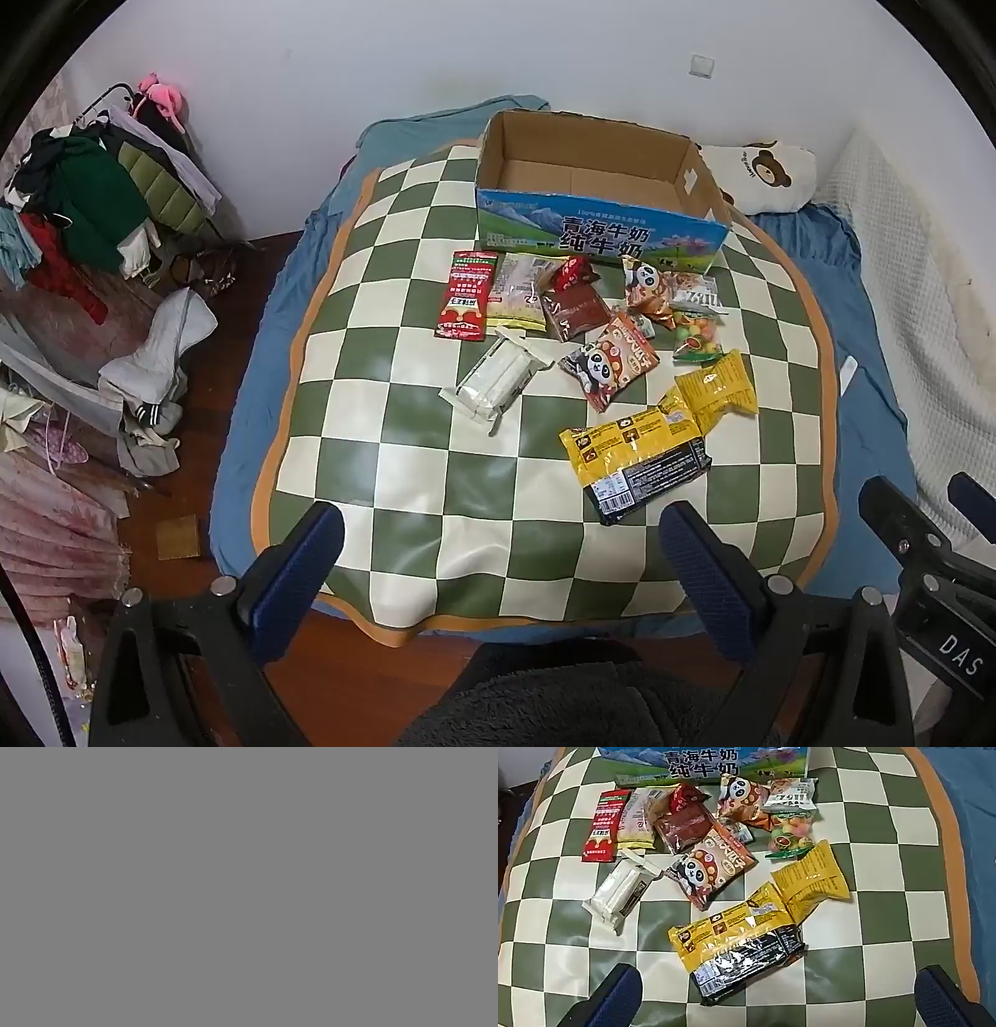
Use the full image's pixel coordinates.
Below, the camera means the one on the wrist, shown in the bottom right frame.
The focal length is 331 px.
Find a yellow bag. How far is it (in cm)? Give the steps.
Position in the image: (809, 881)
Edges: (781, 895), (840, 868)
Apparent size = √((840 − 781)² + (895 − 868)²) = 65 px
Actual size ≈ 9.8 cm
Depth = focal length × actual size ÷ apparent size = 331 × 9.8 ÷ 65 = 49.9 cm
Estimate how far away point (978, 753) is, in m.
1.022
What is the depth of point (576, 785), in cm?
58.4
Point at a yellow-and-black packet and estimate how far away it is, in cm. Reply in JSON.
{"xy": [737, 942], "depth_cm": 46.8}
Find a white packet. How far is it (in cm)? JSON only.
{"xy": [620, 892], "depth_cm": 48.4}
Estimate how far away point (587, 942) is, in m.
0.473
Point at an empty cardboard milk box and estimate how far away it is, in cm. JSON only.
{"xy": [711, 755], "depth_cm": 50.0}
